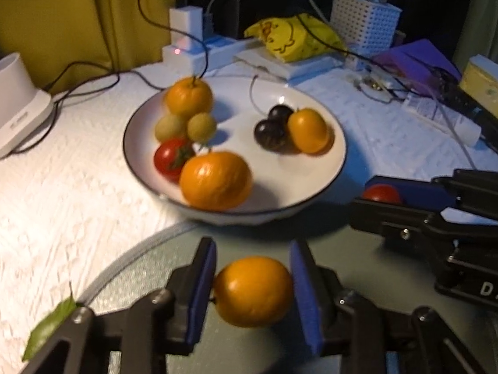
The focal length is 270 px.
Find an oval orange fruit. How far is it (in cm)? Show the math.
Pixel: (215, 180)
Edges: (182, 191), (250, 171)
Size in the image = sqrt((250 - 182)**2 + (191 - 171)**2) = 71 px
True size ~ 4.1 cm
Depth = focal length * true size / size in the image = 270 * 4.1 / 71 = 15.6 cm
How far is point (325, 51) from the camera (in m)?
0.345
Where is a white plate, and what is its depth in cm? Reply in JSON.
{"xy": [288, 182], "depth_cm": 19.8}
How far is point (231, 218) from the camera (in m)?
0.148
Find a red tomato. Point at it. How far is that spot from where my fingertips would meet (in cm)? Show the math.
Where the fingertips would meet: at (250, 250), depth ~ 13.1 cm
Red tomato: at (174, 152), depth ~ 17.1 cm
Forward = object depth - fingertip depth = 17.1 - 13.1 = 4.0 cm
Right of the fingertips ~ -5.0 cm
Down from the fingertips ~ -5.3 cm
Distance = sqrt(forward**2 + right**2 + down**2) = sqrt(4.0**2 + (-5.0)**2 + (-5.3)**2) = 8.3 cm
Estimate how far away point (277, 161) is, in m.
0.214
